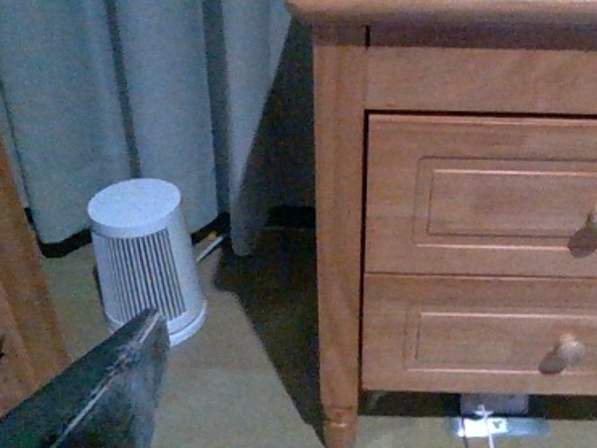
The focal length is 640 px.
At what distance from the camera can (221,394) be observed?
0.767 m

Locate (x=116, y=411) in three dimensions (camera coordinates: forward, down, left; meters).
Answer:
(0.088, 0.025, 0.024)

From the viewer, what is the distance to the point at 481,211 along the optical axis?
0.465 metres

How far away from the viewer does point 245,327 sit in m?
0.854

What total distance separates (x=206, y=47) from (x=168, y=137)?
124mm

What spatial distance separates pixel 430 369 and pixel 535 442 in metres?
0.197

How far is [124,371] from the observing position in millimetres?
89

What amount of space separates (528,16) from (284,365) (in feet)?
1.771

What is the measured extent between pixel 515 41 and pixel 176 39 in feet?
1.604

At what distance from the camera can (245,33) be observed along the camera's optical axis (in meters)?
0.750

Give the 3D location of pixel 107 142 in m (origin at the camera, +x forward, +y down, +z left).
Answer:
(0.893, -0.110, 0.256)

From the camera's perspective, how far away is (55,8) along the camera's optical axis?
2.547ft

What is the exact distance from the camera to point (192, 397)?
0.765m

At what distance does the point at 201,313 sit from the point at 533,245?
0.514m

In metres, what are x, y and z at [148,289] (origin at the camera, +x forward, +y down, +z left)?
(0.803, 0.078, 0.179)

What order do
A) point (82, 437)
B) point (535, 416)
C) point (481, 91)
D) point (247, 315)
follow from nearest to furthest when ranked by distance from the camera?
1. point (82, 437)
2. point (481, 91)
3. point (535, 416)
4. point (247, 315)

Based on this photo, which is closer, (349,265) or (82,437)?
(82,437)

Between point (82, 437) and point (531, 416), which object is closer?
point (82, 437)

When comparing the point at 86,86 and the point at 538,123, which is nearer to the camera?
the point at 538,123

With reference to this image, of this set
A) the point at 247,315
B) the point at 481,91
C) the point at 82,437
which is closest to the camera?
the point at 82,437

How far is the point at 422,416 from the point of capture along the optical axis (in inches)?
28.20

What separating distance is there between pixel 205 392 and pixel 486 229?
433mm

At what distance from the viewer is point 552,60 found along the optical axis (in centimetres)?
39.7
